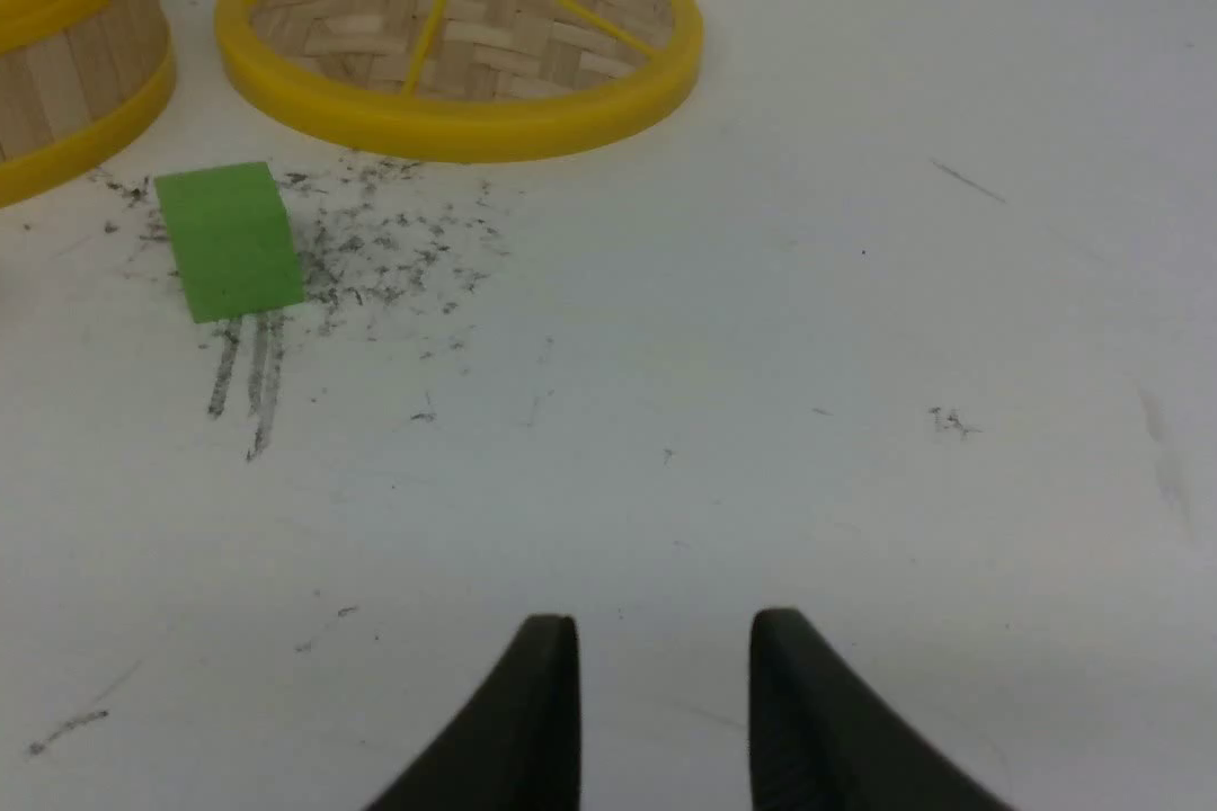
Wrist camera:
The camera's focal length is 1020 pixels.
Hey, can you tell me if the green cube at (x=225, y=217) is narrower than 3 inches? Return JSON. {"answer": true}
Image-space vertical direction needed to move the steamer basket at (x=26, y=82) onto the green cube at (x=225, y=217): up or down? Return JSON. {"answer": "down"}
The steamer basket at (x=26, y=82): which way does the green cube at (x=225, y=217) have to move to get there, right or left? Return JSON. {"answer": "left"}
